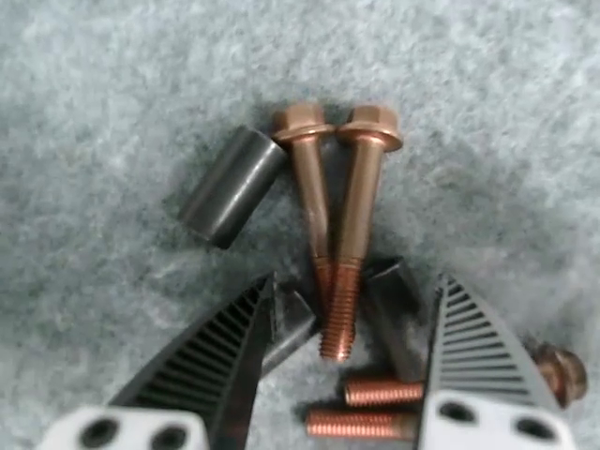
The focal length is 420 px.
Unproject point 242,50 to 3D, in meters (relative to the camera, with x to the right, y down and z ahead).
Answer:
(-0.017, -0.053, 0.128)

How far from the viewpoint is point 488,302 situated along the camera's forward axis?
134 millimetres

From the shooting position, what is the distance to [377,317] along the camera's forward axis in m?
0.125

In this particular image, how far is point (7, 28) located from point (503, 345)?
15.8cm

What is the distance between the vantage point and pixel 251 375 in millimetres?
101

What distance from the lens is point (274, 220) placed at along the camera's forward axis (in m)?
0.129

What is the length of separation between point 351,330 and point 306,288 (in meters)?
0.019

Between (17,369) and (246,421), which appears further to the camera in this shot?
(17,369)

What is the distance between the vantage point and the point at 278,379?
0.131 metres

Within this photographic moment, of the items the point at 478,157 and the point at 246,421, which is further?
the point at 478,157

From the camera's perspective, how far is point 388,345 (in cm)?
12.6

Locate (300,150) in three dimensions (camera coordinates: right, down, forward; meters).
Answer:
(0.000, -0.022, 0.122)

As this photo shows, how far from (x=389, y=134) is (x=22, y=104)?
0.107 metres

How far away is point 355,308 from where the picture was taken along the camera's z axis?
0.122 m

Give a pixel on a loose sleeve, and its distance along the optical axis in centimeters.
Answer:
[232,186], 11.5 centimeters

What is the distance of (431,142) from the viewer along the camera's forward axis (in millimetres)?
132

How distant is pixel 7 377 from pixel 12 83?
88 millimetres
